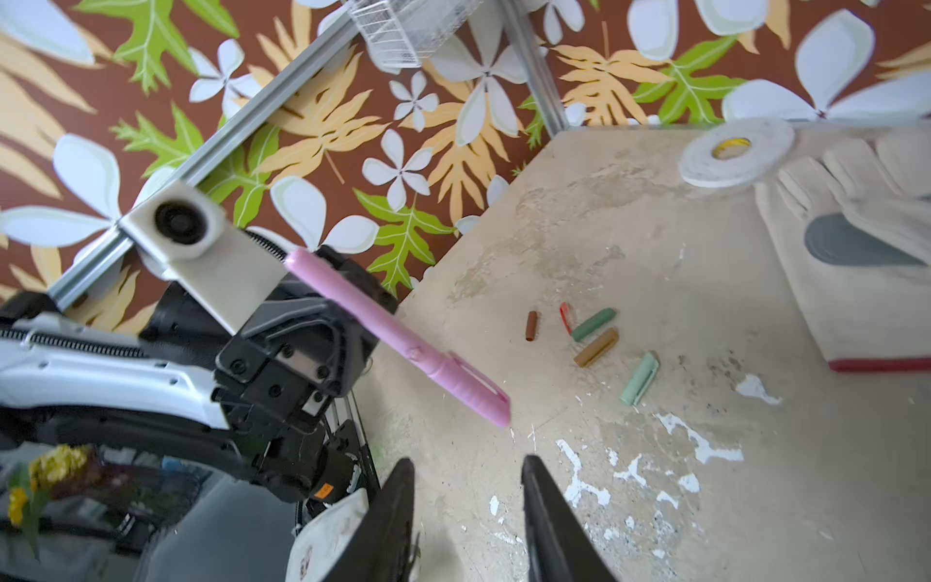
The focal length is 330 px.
- The pink pen at (447, 368) within 32 millimetres of the fingers' ends? Reply YES or NO.
- NO
